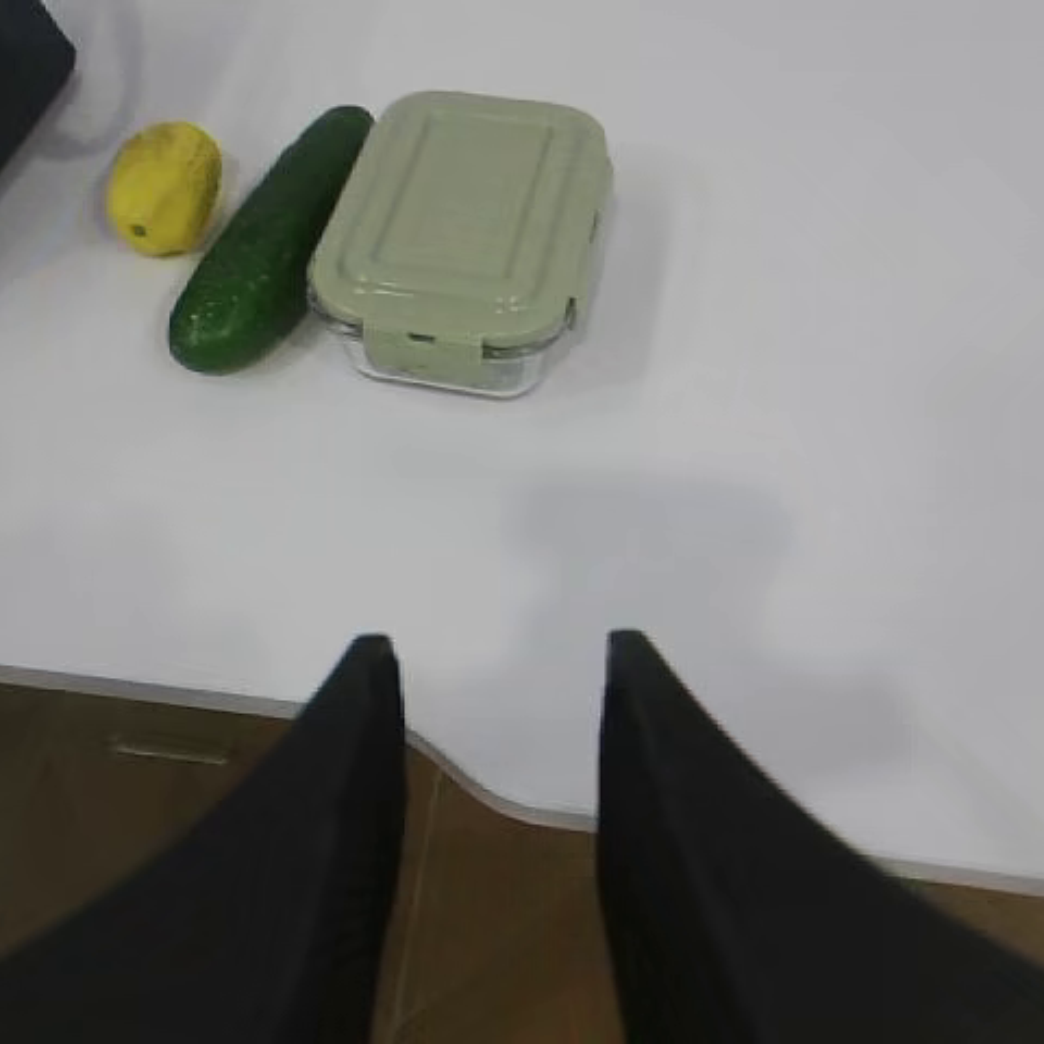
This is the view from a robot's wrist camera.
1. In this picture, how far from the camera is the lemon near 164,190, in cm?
Approx. 47 cm.
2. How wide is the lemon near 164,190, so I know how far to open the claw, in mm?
Approx. 50 mm.
